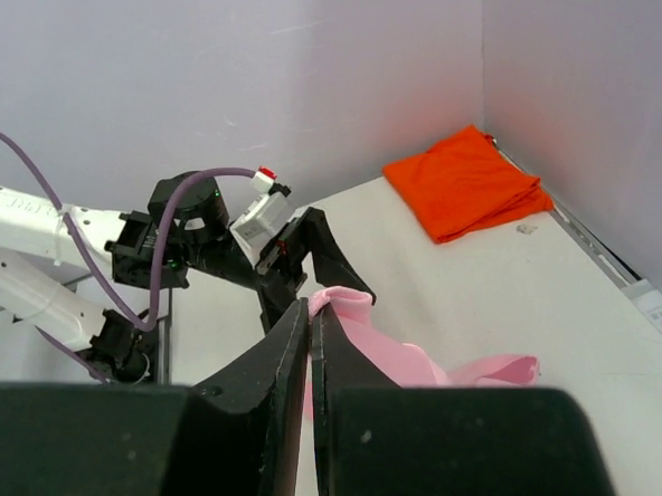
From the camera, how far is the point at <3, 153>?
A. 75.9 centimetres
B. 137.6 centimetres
A.
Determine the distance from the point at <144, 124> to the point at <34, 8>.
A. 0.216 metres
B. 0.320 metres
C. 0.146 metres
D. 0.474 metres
A.
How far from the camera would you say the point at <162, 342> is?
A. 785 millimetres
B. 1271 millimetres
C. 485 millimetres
A.
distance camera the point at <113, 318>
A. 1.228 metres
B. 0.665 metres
B.
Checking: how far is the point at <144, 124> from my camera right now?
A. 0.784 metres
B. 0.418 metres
A.
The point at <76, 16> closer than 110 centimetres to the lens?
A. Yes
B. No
A.
